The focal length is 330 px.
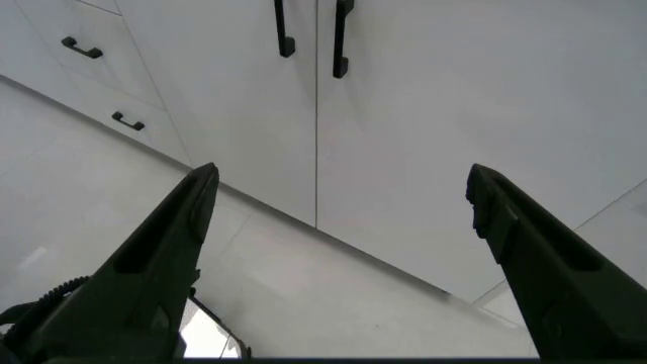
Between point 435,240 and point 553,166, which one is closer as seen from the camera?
point 553,166

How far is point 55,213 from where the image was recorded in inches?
37.76

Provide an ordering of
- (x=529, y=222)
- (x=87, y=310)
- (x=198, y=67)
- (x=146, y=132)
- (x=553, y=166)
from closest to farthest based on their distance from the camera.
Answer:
(x=87, y=310) → (x=529, y=222) → (x=553, y=166) → (x=198, y=67) → (x=146, y=132)

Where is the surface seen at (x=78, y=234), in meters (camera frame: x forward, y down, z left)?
(0.921, 0.148, 0.676)

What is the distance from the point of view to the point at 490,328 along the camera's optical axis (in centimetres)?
77.1

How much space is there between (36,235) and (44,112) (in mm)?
556

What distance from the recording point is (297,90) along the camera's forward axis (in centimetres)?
48.7

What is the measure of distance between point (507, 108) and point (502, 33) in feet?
0.266

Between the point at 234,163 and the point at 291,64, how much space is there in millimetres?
371

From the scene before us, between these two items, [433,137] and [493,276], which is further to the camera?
[493,276]

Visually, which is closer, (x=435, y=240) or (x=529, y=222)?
(x=529, y=222)

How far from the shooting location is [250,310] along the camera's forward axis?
2.605ft

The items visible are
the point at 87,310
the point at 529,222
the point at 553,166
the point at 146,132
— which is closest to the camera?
the point at 87,310

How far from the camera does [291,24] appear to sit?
1.334 feet

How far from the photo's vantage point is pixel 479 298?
659 mm

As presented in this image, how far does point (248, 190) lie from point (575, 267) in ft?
2.624

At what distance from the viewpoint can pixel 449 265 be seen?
0.621m

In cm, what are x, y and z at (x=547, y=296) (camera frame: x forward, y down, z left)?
(7.7, 2.7, -5.4)

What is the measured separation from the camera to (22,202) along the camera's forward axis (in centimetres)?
98.3

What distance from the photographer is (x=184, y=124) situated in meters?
0.755

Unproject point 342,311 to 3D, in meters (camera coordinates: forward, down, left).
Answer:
(0.792, 0.314, -0.053)

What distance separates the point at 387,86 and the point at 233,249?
65.4 centimetres

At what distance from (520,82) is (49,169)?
1300 mm
